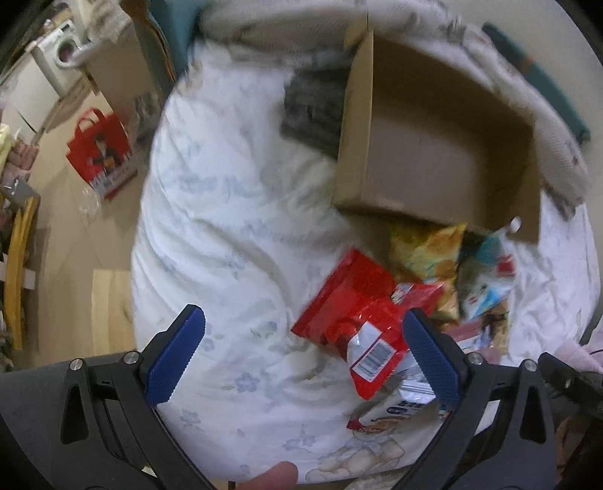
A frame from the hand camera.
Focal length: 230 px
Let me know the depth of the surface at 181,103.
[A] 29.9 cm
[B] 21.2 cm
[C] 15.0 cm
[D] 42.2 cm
A
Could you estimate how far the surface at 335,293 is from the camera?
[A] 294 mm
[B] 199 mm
B
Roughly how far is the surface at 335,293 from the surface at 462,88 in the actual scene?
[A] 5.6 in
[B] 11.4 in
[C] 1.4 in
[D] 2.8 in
B
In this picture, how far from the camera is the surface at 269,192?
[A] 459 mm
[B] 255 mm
B
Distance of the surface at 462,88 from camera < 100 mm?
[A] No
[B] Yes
A
